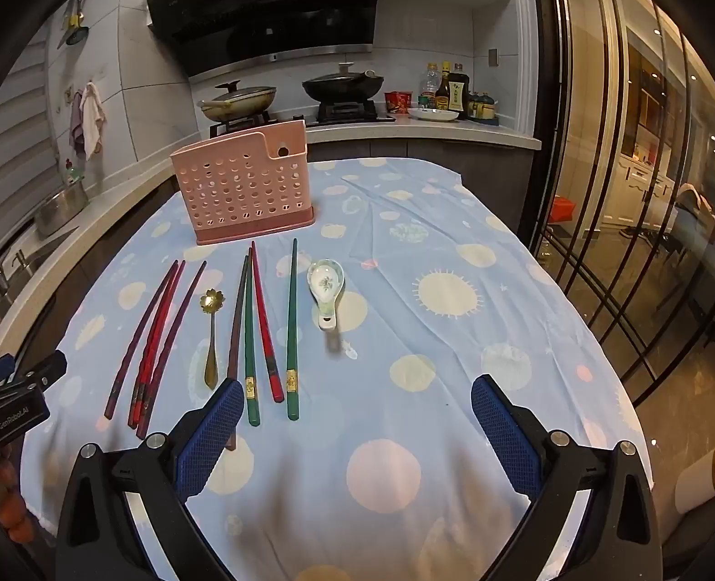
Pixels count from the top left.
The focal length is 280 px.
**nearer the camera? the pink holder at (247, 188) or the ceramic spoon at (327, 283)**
The closer one is the ceramic spoon.

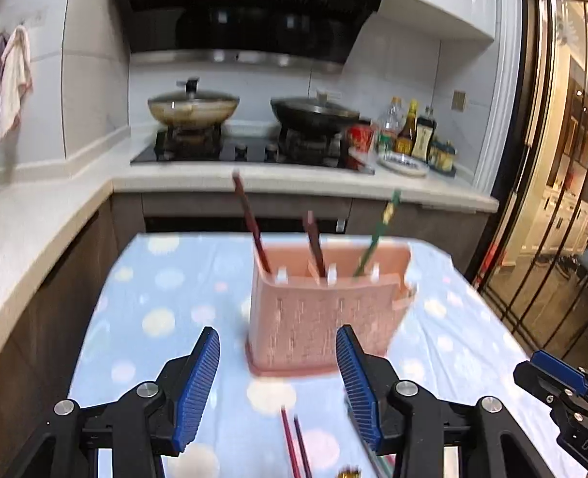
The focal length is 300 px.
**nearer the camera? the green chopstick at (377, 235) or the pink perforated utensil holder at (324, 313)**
The closer one is the pink perforated utensil holder.

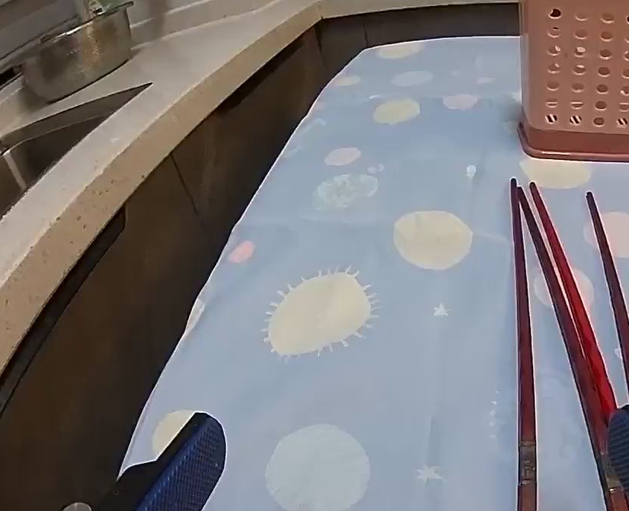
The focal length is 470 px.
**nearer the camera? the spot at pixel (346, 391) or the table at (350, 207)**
The closer one is the spot at pixel (346, 391).

